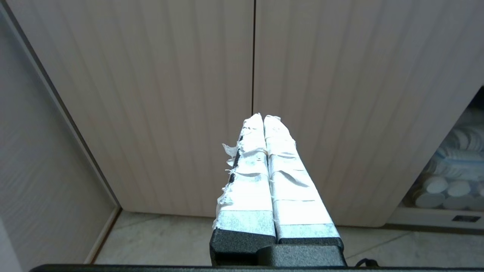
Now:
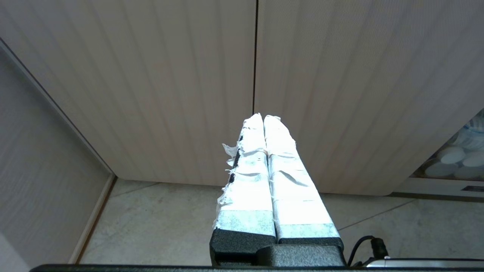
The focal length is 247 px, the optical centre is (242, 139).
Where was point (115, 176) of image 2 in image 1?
[119, 208]
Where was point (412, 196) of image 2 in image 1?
[407, 228]
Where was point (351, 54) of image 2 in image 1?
[330, 89]
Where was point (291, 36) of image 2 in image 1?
[281, 75]
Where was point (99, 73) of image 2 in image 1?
[123, 105]
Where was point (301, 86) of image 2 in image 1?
[292, 116]
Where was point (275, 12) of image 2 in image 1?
[268, 56]
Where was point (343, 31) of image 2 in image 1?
[321, 71]
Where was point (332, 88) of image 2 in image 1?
[318, 118]
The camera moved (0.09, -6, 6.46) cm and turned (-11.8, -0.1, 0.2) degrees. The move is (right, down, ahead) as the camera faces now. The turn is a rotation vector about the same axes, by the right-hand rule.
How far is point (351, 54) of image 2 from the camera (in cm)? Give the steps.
In image 1: (330, 89)
Lens distortion: small
Without the rotation = (330, 89) rotated by (11.8, 0.1, -0.2) degrees = (336, 33)
Parallax in y = 33 - 54 = -21 px
Pixels from centre = 33 - 139 = -106 px
Depth = (focal length * move down - pixels from centre * move ahead) / parallax = (247 * (-6) - (-106) * 6.46) / (-21) = (-1482 - (-684.76)) / (-21) = -797.24 / (-21) = 38.0 cm
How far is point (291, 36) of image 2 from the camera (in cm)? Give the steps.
In image 1: (281, 75)
Lens distortion: small
Without the rotation = (281, 75) rotated by (11.8, 0.1, -0.2) degrees = (284, 17)
Parallax in y = 17 - 36 = -19 px
Pixels from centre = 17 - 139 = -122 px
Depth = (focal length * move down - pixels from centre * move ahead) / parallax = (247 * (-6) - (-122) * 6.46) / (-19) = (-1482 - (-788.12)) / (-19) = -693.88 / (-19) = 36.5 cm
